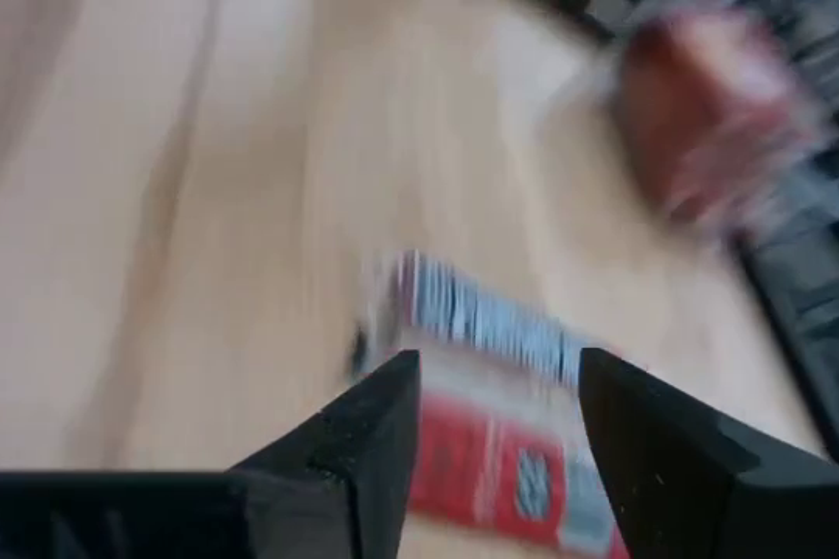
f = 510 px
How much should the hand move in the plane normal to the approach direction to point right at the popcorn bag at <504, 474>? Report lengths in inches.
0.4 to the right, 3.3 down
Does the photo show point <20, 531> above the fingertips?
no
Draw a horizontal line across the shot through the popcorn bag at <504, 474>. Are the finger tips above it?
yes
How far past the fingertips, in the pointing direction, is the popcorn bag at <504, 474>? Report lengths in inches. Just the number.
2.4
